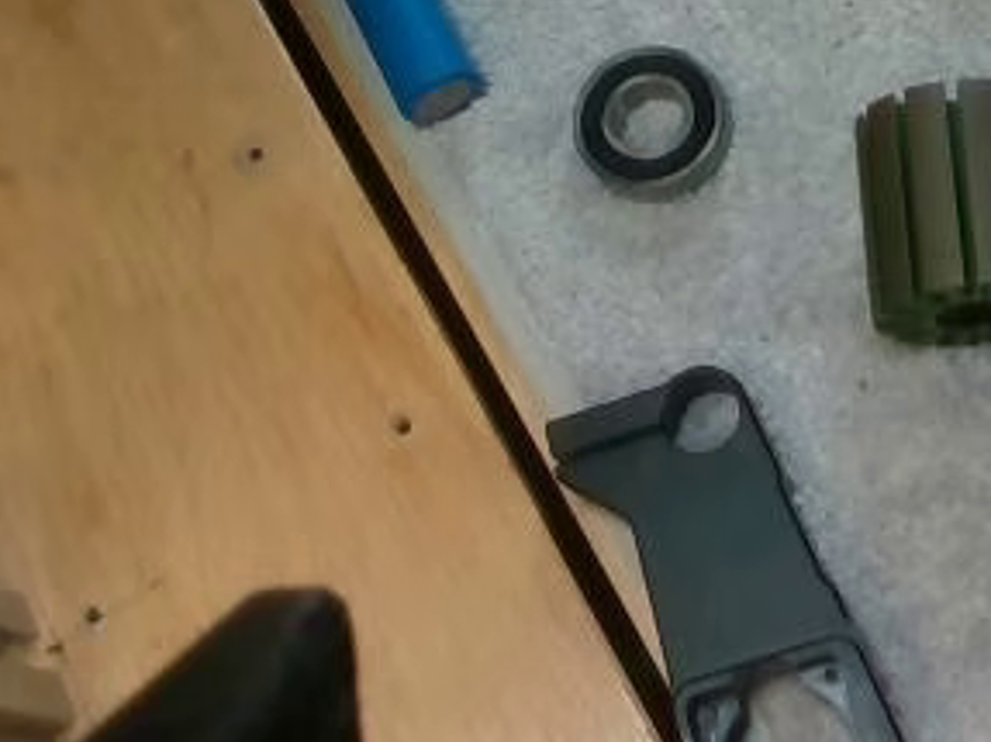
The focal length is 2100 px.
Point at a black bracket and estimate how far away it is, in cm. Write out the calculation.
Location: (675, 457)
Edges: (663, 648), (827, 584)
Size in the image = √((827 − 663)² + (648 − 584)²) = 176 px
Real size ≈ 3.2 cm
Depth = focal length × real size / size in the image = 2100 × 3.2 / 176 = 38.2 cm
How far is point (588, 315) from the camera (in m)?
0.422
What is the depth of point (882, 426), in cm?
40.6
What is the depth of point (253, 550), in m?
0.412
